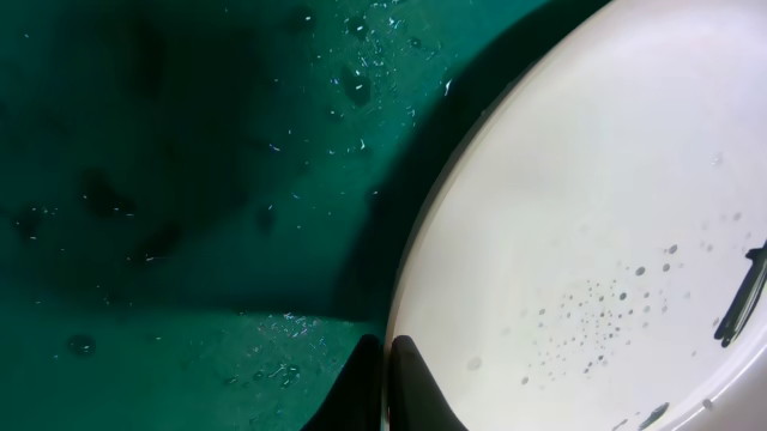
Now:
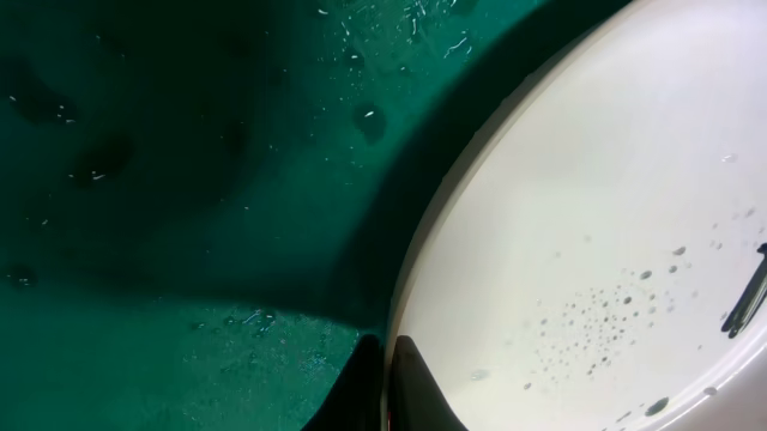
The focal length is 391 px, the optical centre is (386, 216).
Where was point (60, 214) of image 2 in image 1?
[118, 292]
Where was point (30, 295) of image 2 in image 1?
[89, 361]
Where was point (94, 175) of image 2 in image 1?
[147, 258]
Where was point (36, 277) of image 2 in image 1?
[95, 345]
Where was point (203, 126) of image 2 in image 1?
[238, 212]
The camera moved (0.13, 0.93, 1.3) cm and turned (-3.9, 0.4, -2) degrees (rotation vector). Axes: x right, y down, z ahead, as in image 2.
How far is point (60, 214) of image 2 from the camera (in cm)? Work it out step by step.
Same point in image 1: (118, 292)
Lens distortion: small
Corrected for the turn = (118, 292) rotated by (3.9, -0.4, 2) degrees = (115, 256)
Shift in x = 115 − 60 = 55 px
Pixels from centre = 115 − 386 = -271 px
Depth = (focal length × move right − pixels from centre × move ahead) ÷ shift = (391 × 0.13 − (-271) × 1.3) ÷ 55 = (50.83 − (-352.3)) ÷ 55 = 403.13 ÷ 55 = 7.3 cm
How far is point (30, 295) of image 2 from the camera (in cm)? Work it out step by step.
Same point in image 1: (89, 361)
Lens distortion: small
Corrected for the turn = (89, 361) rotated by (3.9, -0.4, 2) degrees = (87, 322)
Shift in x = 87 − 30 = 57 px
Pixels from centre = 87 − 386 = -299 px
Depth = (focal length × move right − pixels from centre × move ahead) ÷ shift = (391 × 0.13 − (-299) × 1.3) ÷ 57 = (50.83 − (-388.7)) ÷ 57 = 439.53 ÷ 57 = 7.7 cm
